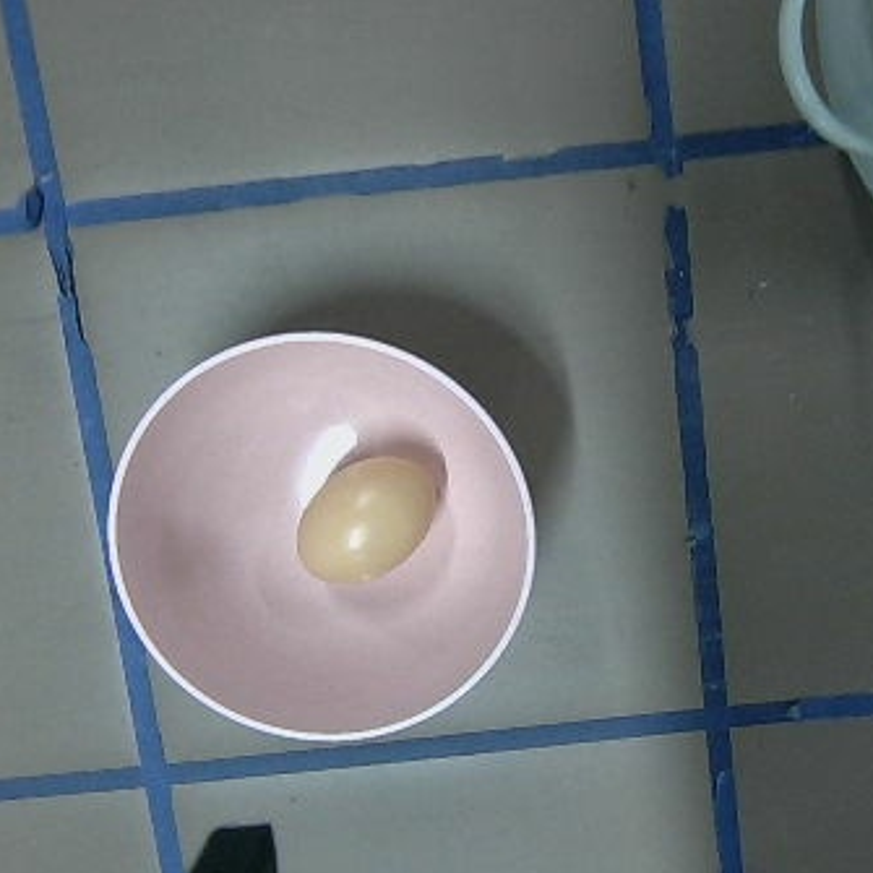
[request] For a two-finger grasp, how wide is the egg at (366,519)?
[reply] approx. 4.9 cm
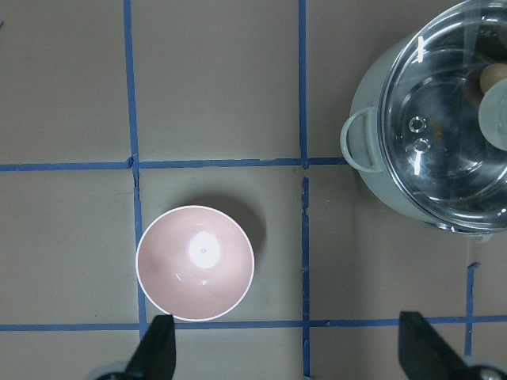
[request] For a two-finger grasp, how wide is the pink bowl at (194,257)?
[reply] approx. 14.9 cm
